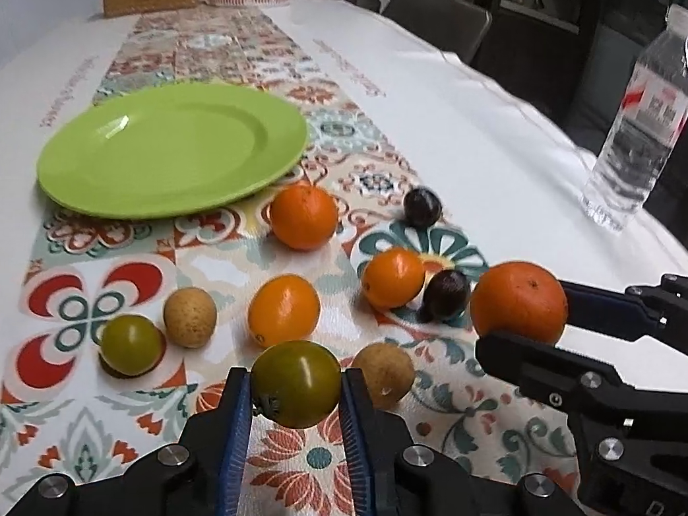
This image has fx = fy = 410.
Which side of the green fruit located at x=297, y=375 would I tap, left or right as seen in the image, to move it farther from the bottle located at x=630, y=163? Right
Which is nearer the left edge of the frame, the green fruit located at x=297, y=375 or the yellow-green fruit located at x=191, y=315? The yellow-green fruit
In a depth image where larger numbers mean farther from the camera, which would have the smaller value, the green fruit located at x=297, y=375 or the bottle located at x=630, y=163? The green fruit
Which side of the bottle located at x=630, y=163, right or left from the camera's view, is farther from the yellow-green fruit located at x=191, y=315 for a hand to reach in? Right
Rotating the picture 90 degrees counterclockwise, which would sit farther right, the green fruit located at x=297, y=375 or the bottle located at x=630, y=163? The green fruit
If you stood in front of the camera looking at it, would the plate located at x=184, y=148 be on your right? Yes
